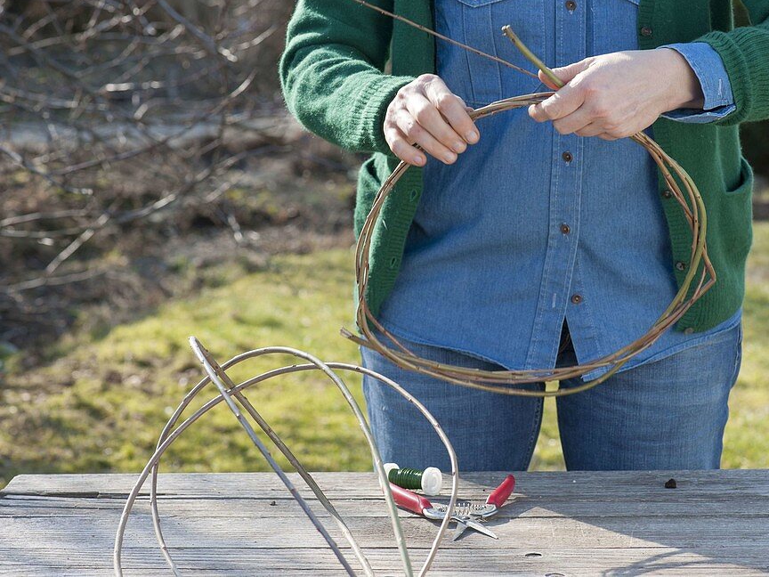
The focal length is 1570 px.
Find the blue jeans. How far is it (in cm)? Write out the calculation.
Position in the image: (586, 419)
Edge pixels: (372, 422), (724, 408)
Size in pixels = √((724 - 372)² + (422 - 408)²) = 352 px
Actual size ≈ 38.4 cm
Depth = focal length · actual size / size in pixels = 1570 · 38.4 / 352 = 171.3 cm
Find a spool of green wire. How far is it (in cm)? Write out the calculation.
Position in the image: (415, 478)
Edge pixels: (384, 471), (441, 483)
Size in pixels = √((441 - 384)² + (483 - 471)²) = 58 px
Actual size ≈ 5.9 cm
Depth = focal length · actual size / size in pixels = 1570 · 5.9 / 58 = 159.7 cm
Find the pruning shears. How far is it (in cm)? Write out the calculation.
Position in the image: (461, 509)
Edge pixels: (398, 506), (502, 506)
Size in pixels = 502 - 398 = 104 px
Actual size ≈ 10.4 cm
Depth = focal length · actual size / size in pixels = 1570 · 10.4 / 104 = 157.0 cm
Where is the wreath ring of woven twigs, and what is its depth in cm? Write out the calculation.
Position in the image: (526, 377)
Edge pixels: (352, 339), (705, 218)
Size in pixels = √((705 - 352)² + (339 - 218)²) = 373 px
Actual size ≈ 36.8 cm
Depth = focal length · actual size / size in pixels = 1570 · 36.8 / 373 = 154.9 cm
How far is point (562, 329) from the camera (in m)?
1.678
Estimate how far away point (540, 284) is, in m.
1.665
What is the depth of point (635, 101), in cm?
142.3
